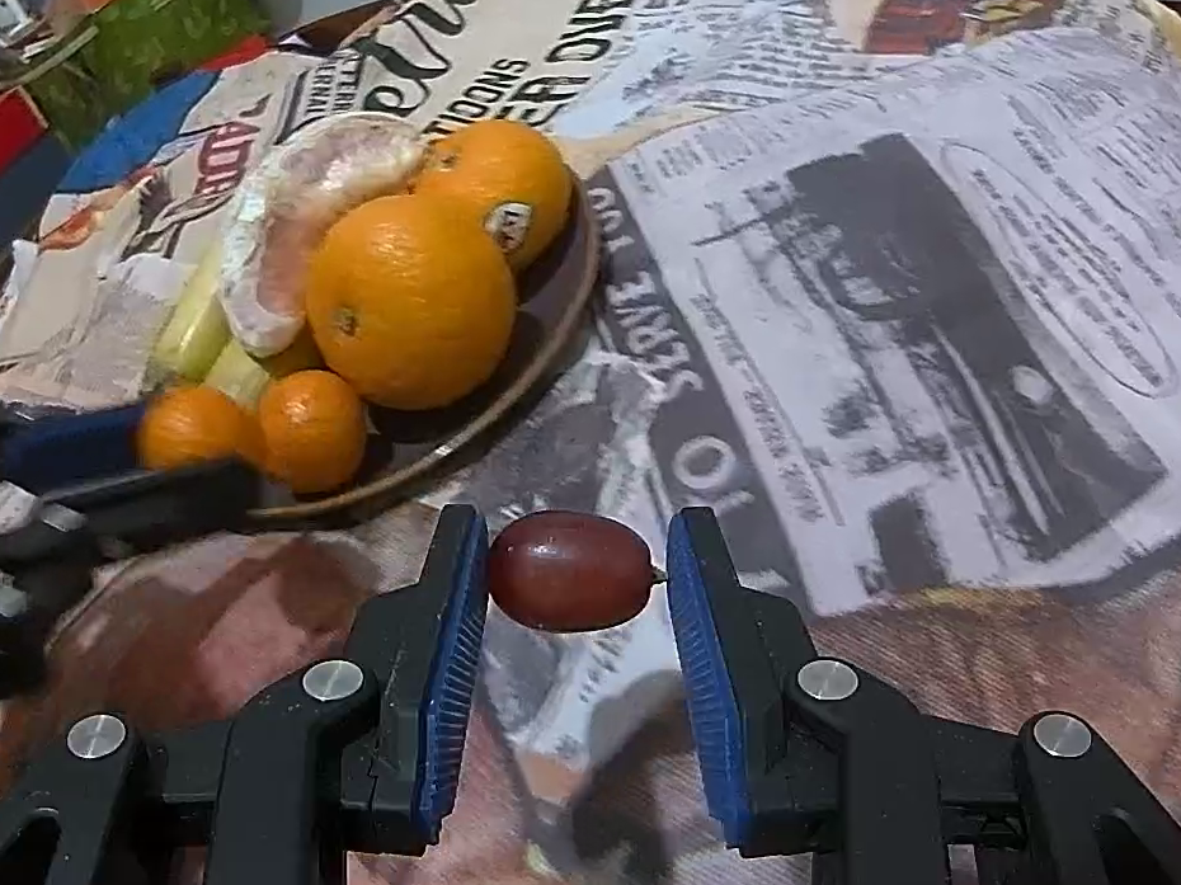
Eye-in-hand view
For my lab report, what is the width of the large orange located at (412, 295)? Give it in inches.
2.5
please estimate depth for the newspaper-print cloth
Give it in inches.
8.2
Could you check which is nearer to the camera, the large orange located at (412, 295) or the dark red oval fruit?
dark red oval fruit
